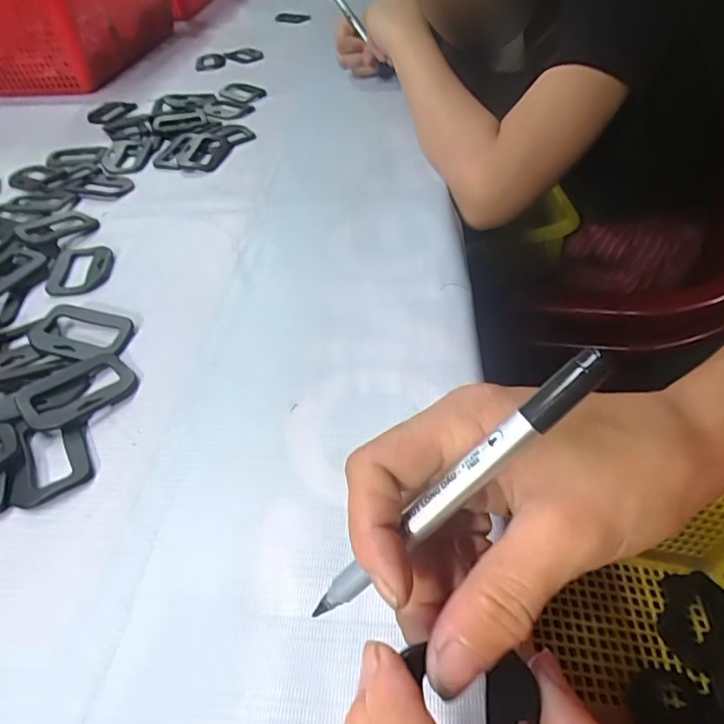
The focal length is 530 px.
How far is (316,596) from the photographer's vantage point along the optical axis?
0.726 ft

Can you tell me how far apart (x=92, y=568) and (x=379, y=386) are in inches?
6.59

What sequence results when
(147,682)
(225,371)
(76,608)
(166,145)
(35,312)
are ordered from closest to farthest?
1. (147,682)
2. (76,608)
3. (225,371)
4. (35,312)
5. (166,145)

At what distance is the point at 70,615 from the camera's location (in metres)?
0.224

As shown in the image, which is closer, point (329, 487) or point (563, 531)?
point (563, 531)

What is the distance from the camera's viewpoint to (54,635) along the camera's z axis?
0.218 meters

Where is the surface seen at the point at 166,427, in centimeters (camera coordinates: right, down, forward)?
(-10.9, 3.6, 29.5)

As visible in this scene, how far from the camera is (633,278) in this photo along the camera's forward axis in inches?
26.79

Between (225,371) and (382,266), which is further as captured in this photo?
(382,266)

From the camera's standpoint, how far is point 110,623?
22.0 centimetres

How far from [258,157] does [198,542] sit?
1.324 ft

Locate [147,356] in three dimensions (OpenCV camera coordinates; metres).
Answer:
(-0.135, -0.003, 0.334)

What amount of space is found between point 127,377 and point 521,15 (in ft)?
3.813

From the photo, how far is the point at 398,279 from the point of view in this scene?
366mm

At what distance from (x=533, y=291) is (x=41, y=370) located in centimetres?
57.4

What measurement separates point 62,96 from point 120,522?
0.649m

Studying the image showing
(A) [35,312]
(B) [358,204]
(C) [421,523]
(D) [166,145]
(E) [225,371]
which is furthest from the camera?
(D) [166,145]

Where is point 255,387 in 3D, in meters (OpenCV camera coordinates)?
(-0.062, 0.015, 0.309)

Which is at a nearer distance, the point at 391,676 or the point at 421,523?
the point at 391,676

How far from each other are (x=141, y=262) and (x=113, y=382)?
5.24 inches

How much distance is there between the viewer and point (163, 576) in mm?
232

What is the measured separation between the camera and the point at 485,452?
0.501 feet

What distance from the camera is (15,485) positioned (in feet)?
0.874
